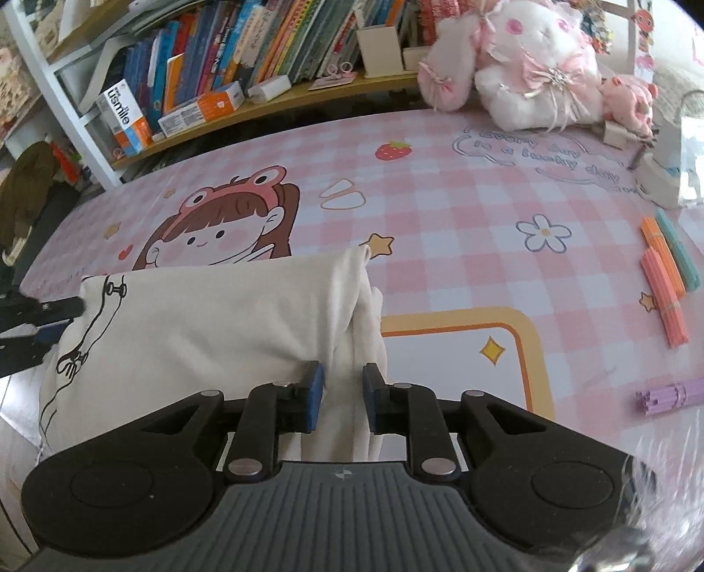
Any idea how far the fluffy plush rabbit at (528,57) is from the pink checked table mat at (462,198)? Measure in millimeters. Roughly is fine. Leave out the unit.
186
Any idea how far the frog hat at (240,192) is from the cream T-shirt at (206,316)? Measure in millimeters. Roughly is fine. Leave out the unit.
217
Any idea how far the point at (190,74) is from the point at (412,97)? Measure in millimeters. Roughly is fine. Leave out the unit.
366
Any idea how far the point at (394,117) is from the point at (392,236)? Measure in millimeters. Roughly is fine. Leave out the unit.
218
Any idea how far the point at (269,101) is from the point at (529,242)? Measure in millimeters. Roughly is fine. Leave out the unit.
400
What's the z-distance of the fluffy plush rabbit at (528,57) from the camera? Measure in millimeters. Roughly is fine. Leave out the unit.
225
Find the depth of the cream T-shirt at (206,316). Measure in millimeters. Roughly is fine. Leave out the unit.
163
